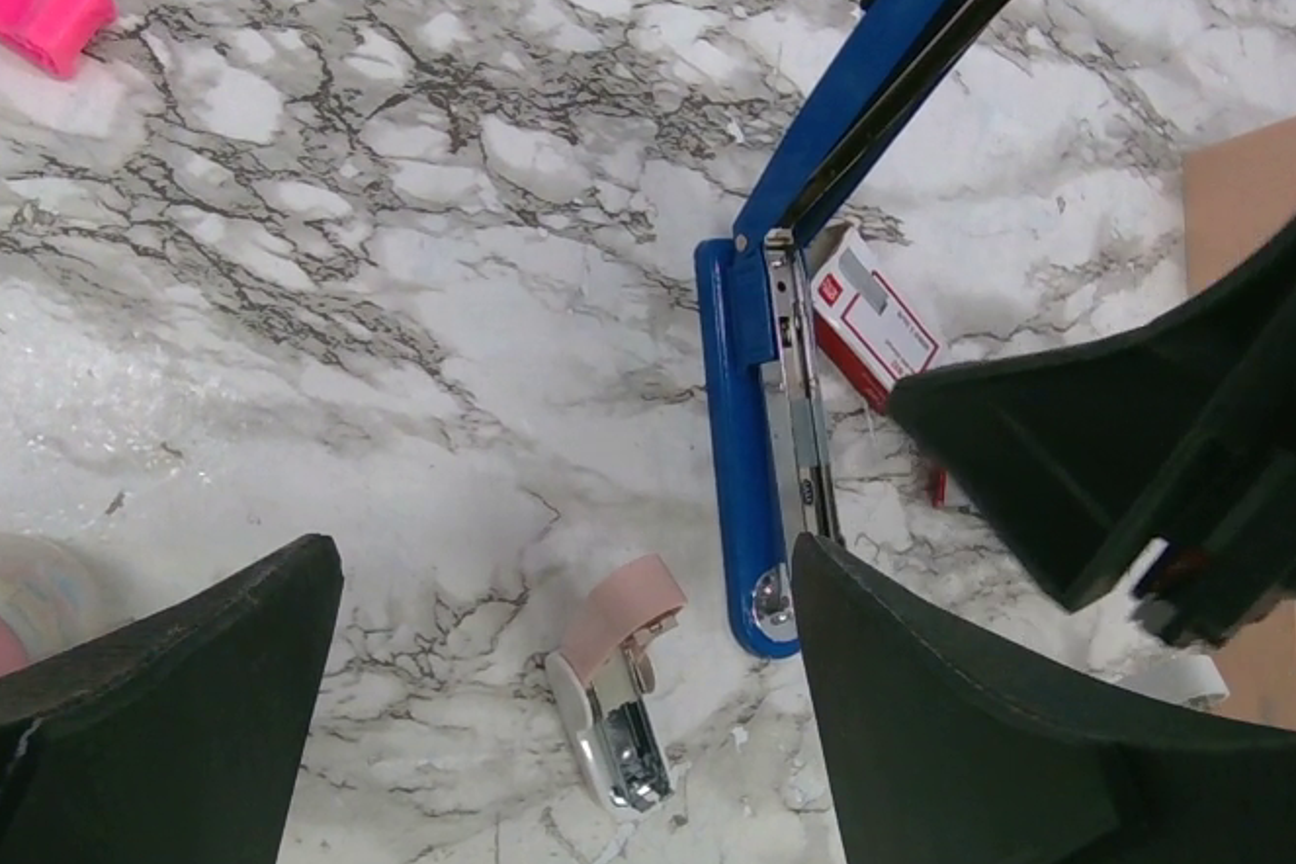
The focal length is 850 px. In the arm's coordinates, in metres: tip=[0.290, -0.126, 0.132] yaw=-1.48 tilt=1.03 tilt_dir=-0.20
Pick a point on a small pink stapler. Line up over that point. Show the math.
Small pink stapler: at (40, 6)
Spot straight below the gripper: (405, 540)
Error right in the picture ≈ -0.097 m
Error up in the picture ≈ 0.132 m
Picture right, in the arm's axes = (cos(yaw), sin(yaw)) = (cos(-1.48), sin(-1.48)) = (0.091, -0.996)
Picture up, in the arm's axes = (-sin(yaw), cos(yaw)) = (0.996, 0.091)
Move = error right * picture right + error up * picture up = -0.097 * (0.091, -0.996) + 0.132 * (0.996, 0.091) = (0.123, 0.109) m
New position = tip + move = (0.290, -0.126) + (0.123, 0.109) = (0.413, -0.017) m
Distance to move = sqrt(0.123^2 + 0.109^2) = 0.164 m
Lined up to begin with (within 0.02 m)? 0.164 >= 0.02, so no
